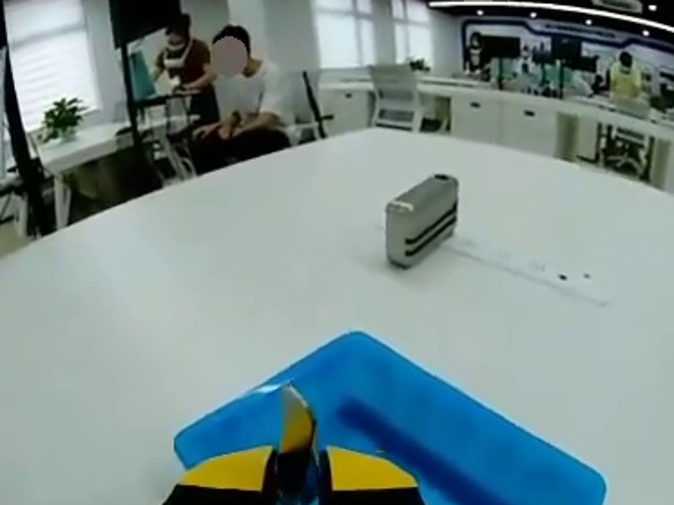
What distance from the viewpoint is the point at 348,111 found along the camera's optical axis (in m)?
3.098

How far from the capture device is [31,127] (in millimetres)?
2956

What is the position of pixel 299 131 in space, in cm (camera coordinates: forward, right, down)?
(208.8, -20.1, -68.9)

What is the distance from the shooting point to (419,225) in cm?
36.4

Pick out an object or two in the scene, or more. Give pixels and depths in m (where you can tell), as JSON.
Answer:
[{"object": "tweezers", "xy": [294, 422]}, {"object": "container", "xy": [471, 462], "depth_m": 0.168}]

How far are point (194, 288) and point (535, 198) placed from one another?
1.673 feet

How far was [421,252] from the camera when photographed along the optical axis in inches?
15.14

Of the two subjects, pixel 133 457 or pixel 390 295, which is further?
pixel 390 295

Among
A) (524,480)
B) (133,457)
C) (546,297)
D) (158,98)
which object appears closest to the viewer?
(524,480)

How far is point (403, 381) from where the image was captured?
19.3 centimetres

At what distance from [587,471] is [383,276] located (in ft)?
0.883

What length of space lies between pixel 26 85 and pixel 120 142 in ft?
8.681

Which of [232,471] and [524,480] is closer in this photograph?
[232,471]

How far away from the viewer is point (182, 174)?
6.997 ft

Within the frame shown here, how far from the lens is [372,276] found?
1.219 feet

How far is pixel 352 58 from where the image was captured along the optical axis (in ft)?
16.668

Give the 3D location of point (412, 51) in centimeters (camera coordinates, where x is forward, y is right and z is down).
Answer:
(570.7, 133.0, -335.1)

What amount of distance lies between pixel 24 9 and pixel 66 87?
1143 millimetres
